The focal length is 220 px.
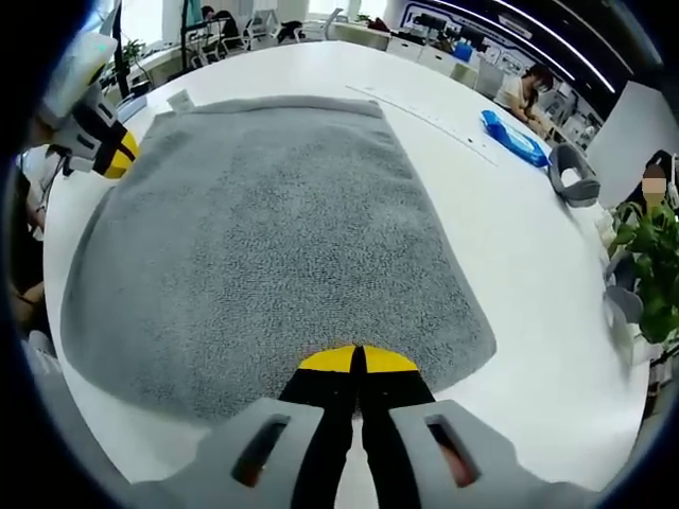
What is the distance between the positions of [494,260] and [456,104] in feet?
1.445

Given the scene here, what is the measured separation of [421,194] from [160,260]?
0.710 feet

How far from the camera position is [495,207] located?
22.3cm

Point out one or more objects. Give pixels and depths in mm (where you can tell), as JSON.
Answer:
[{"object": "towel", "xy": [265, 244], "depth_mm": 138}, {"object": "potted plant", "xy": [647, 255]}]

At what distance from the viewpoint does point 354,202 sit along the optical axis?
6.71 inches

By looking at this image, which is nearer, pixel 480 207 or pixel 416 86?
pixel 480 207

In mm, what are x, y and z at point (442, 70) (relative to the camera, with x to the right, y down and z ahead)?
(992, -1919, 1715)

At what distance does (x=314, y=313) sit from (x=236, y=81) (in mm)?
443

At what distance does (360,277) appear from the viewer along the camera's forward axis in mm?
138

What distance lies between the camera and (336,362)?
86 millimetres

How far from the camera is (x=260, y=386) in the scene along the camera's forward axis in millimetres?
95

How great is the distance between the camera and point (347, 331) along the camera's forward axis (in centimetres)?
12.0

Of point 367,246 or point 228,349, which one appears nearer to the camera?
point 228,349

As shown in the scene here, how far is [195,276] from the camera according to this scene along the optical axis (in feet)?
0.383

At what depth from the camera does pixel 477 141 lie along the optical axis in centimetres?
31.4

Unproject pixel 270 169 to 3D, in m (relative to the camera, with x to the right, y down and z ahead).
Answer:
(-0.069, -0.067, 0.174)

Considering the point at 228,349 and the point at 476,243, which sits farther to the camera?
the point at 476,243

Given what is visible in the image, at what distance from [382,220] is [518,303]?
150 millimetres
